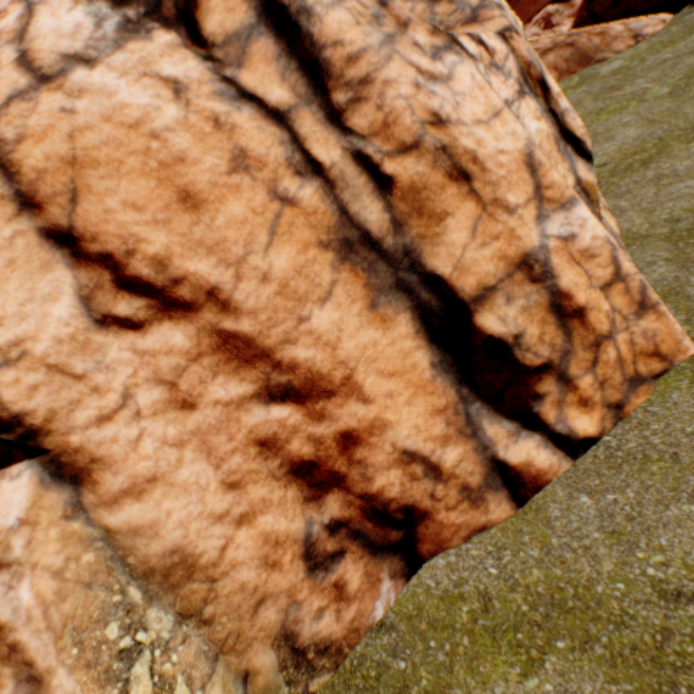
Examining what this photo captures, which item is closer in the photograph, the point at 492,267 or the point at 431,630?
the point at 431,630

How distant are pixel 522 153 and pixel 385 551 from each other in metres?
5.43

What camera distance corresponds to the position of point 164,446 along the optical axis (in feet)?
14.7

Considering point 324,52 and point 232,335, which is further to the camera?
point 324,52

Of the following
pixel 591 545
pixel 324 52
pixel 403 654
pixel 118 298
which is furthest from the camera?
pixel 324 52

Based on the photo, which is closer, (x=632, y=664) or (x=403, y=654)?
(x=632, y=664)

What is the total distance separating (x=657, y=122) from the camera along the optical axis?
11.6m

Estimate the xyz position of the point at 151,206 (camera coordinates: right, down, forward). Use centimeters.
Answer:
(-204, -145, 473)

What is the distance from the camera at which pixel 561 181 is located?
6.46 metres

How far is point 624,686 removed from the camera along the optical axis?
13.9 ft

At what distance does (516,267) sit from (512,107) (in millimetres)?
2680

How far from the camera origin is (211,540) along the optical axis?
179 inches

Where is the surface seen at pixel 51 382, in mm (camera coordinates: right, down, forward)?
(-2777, 343, 4136)

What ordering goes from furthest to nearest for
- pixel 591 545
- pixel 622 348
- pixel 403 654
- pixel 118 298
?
pixel 622 348
pixel 591 545
pixel 403 654
pixel 118 298

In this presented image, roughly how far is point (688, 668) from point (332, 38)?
7.39 m

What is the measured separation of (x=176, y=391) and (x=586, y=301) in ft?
17.3

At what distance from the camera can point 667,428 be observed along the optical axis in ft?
19.5

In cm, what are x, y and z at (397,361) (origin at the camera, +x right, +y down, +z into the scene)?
(57, 18, 543)

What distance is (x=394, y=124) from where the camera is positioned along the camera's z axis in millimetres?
5677

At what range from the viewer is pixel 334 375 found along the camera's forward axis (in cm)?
520

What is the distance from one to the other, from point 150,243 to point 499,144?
4.60m

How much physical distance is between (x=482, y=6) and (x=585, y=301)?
16.4 ft

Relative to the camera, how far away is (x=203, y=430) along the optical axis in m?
4.68
